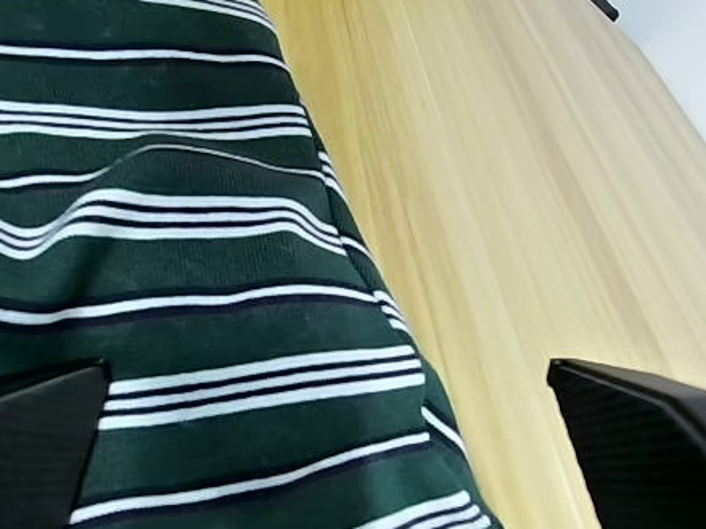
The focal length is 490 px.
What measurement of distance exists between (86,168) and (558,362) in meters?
0.12

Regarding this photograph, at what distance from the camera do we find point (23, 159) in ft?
0.39

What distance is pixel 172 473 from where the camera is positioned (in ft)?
0.29

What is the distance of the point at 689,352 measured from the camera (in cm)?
27.7

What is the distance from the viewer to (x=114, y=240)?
0.11 metres

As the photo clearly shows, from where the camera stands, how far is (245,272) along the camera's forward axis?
11.8 cm

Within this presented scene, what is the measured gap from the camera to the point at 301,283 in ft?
0.41

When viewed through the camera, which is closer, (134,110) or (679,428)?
(679,428)

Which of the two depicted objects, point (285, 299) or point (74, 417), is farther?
point (285, 299)

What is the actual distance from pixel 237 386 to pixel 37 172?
71 millimetres

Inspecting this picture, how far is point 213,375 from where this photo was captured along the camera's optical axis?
10.2 centimetres

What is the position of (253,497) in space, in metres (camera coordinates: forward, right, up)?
(0.092, -0.020, -0.046)

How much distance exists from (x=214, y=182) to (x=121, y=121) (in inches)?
1.56

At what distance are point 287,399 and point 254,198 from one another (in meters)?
0.06

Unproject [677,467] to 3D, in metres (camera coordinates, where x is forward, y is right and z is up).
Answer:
(0.061, 0.041, -0.026)

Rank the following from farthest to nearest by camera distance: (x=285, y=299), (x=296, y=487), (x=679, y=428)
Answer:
(x=285, y=299) → (x=296, y=487) → (x=679, y=428)

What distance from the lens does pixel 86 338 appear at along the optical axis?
9.5 cm

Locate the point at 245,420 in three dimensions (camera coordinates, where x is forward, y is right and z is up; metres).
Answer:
(0.099, -0.023, -0.033)

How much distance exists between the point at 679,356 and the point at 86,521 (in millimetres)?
295

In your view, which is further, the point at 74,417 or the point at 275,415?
the point at 275,415

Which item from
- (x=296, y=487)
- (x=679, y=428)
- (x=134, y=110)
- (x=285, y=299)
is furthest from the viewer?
(x=134, y=110)

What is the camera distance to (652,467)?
66mm

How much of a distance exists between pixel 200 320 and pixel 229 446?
28 millimetres
